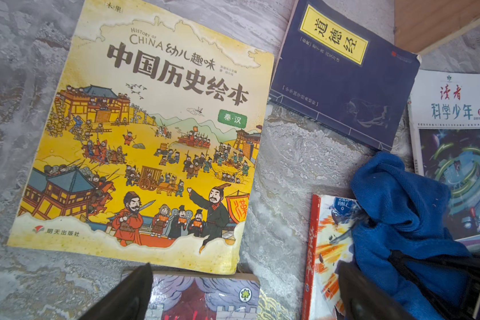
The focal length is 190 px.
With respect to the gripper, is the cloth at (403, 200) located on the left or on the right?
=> Right.
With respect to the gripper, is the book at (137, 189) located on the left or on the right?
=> Left.
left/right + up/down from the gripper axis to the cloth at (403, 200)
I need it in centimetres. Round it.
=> Right: 18 cm and down: 4 cm.
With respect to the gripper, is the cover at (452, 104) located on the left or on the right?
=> Right.
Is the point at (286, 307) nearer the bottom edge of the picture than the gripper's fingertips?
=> Yes.
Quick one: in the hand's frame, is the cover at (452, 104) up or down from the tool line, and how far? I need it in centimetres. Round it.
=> Up: 3 cm.
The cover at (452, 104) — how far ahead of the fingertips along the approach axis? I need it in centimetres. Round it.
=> 25 cm.
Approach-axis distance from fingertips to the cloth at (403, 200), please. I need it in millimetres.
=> 113 mm.
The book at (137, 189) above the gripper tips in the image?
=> Yes.
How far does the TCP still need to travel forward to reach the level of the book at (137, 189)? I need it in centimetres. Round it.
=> 9 cm.
